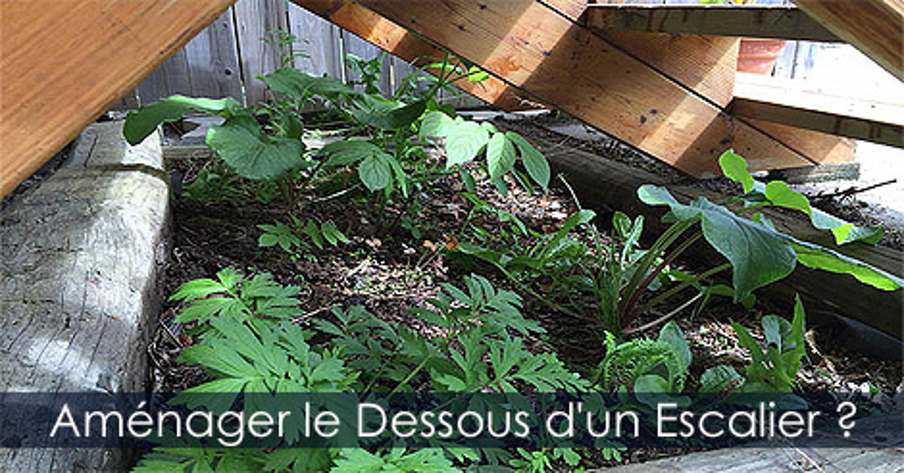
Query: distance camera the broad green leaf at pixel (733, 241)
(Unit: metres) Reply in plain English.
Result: In camera coordinates, the broad green leaf at pixel (733, 241) has a depth of 1.35 metres.
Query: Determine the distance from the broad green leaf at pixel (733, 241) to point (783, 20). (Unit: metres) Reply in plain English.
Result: The broad green leaf at pixel (733, 241) and point (783, 20) sit about 0.54 metres from each other.
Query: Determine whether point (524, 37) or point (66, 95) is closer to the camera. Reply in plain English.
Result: Between point (524, 37) and point (66, 95), the one that comes first in depth is point (66, 95).
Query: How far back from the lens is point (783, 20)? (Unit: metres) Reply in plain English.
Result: The estimated depth of point (783, 20) from the camera is 1.68 metres.
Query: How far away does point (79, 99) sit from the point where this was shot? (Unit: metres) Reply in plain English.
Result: By my estimate, point (79, 99) is 0.92 metres from the camera.
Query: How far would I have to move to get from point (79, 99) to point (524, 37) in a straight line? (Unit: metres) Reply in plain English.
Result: Straight-line distance, point (79, 99) to point (524, 37): 1.25 metres.
